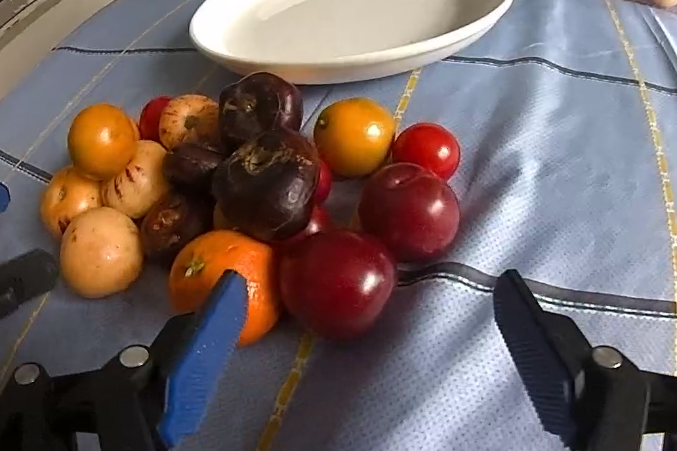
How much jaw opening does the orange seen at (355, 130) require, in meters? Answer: 0.04 m
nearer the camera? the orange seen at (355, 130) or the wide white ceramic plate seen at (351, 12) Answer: The orange
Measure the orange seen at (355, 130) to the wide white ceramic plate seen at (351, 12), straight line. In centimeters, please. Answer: 19 cm
